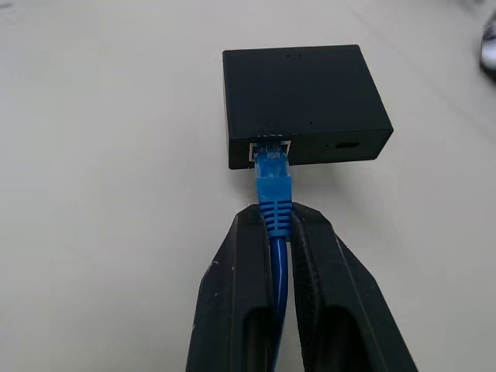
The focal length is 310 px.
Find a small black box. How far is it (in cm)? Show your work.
Location: (302, 93)
Edge pixels: (226, 110), (381, 100)
Span in pixels = √((381 − 226)² + (110 − 100)²) = 155 px
Real span ≈ 5.5 cm
Depth = focal length × real span ÷ span in pixels = 310 × 5.5 ÷ 155 = 11.0 cm
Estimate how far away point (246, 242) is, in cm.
7.2
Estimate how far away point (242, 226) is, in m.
0.077
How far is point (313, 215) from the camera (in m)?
0.084
